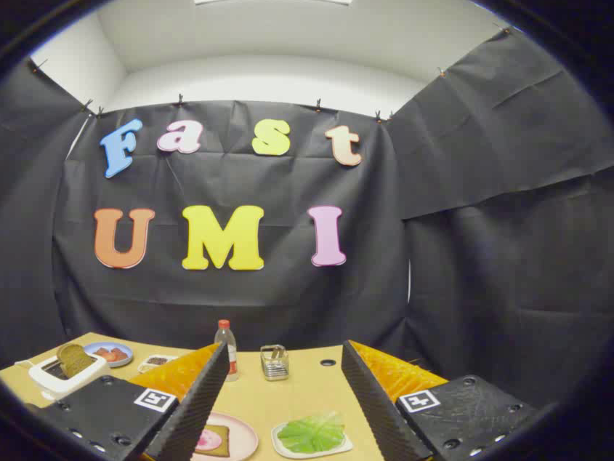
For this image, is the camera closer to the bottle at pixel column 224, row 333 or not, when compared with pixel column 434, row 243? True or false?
true
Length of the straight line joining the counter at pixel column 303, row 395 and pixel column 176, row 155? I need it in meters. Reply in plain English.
Best guess: 1.208 m.
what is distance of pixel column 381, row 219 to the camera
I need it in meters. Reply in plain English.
It's roughly 1.102 m from the lens.
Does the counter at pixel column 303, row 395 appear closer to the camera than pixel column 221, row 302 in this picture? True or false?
true
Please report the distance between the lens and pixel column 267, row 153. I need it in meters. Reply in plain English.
I'd estimate 1.069 m.
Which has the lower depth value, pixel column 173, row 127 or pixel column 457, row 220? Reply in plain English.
Looks like pixel column 457, row 220.
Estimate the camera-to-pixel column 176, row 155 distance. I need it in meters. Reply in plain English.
It's 0.950 m away.
